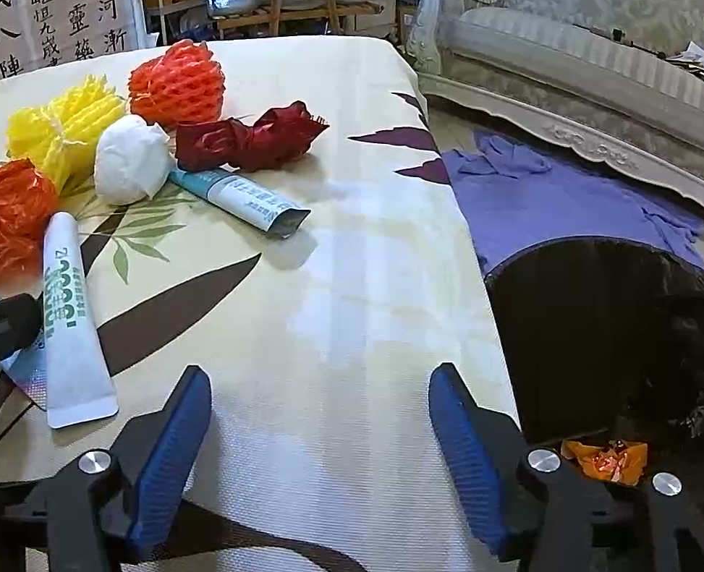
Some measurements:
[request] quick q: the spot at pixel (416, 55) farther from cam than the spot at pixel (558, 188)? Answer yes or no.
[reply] Yes.
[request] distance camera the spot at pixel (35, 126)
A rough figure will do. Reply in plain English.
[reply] Its depth is about 17cm.
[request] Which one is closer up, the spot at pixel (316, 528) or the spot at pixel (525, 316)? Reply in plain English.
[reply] Should be the spot at pixel (316, 528).
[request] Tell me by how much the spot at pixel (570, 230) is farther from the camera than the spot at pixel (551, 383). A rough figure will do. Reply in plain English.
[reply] 87cm.
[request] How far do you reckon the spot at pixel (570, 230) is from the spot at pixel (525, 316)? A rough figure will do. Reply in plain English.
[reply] 107cm or so.
